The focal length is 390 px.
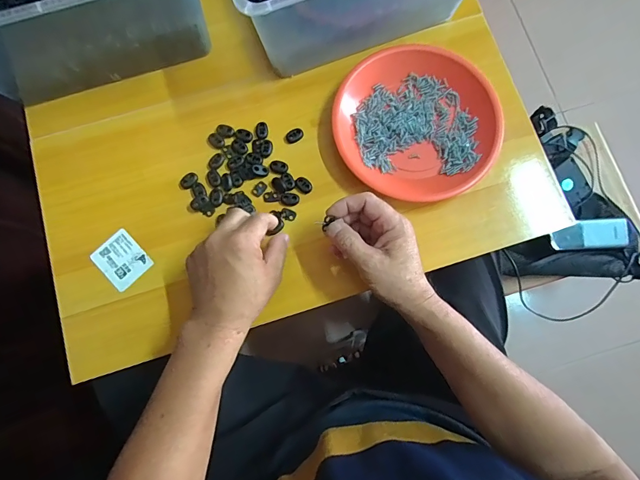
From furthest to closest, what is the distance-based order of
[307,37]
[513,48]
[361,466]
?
[513,48], [307,37], [361,466]

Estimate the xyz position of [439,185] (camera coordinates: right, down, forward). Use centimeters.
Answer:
(14.0, -6.4, 44.7)

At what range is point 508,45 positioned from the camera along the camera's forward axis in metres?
1.160

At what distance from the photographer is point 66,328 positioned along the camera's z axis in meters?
0.441

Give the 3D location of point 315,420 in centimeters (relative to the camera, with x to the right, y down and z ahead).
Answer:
(-0.5, 20.7, 44.6)

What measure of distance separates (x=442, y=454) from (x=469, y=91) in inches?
15.64

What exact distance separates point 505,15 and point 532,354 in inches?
38.49

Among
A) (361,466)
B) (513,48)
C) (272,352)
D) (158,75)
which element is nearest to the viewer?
(361,466)

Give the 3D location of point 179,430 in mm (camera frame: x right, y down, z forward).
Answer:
(-115, 156, 322)

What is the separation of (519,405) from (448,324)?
0.316 ft

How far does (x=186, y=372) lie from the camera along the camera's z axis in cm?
34.3

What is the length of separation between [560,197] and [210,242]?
0.397 metres

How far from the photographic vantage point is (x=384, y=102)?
0.474m

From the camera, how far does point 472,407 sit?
38.8 cm

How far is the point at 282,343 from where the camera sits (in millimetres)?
923

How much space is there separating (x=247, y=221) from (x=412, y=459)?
0.265m

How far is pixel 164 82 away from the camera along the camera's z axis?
0.497 metres

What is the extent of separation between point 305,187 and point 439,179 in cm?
15.8

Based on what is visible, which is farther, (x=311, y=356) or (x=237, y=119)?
(x=311, y=356)

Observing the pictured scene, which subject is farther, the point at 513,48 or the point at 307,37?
the point at 513,48

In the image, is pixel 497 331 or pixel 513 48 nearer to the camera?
pixel 497 331

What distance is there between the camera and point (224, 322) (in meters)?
0.352

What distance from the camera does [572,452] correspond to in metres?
0.339
